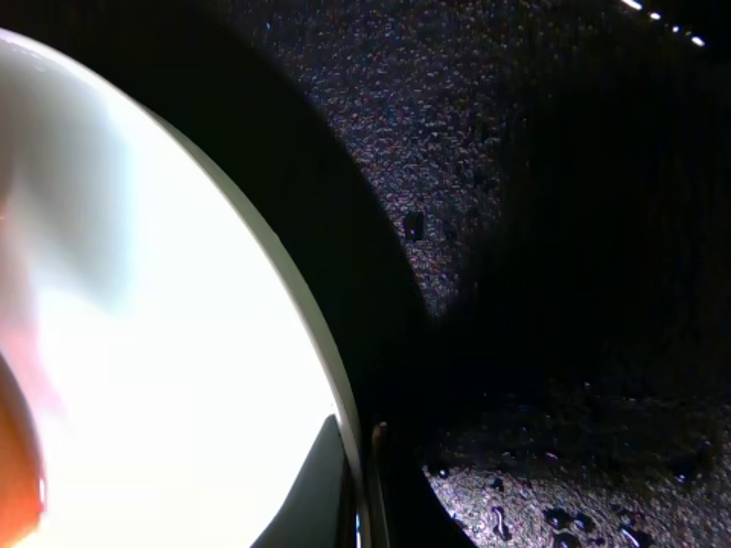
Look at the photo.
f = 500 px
From where the camera is, is pixel <136, 332> the more distant one compared to the wet tray floor near <596, 305>?
Answer: yes
Give the depth of pixel <174, 433> relative to the camera. Roughly is fine. Don't use digits.
Answer: twelve centimetres
Please tell me the depth of pixel <121, 119> as seen from the camera. Roughly is fine. Don't use digits.
Answer: ten centimetres
Camera-to-pixel <428, 286> range? Roughly is fine. Don't use digits.
Answer: nine centimetres
